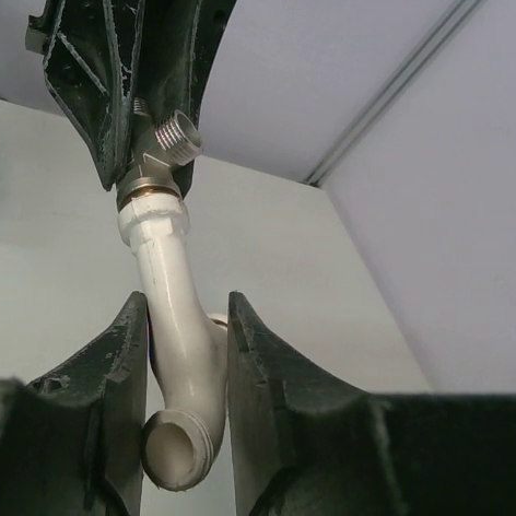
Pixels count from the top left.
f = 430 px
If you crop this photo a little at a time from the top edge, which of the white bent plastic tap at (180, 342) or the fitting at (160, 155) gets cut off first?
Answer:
The fitting.
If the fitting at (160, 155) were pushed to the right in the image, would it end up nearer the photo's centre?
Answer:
Yes.
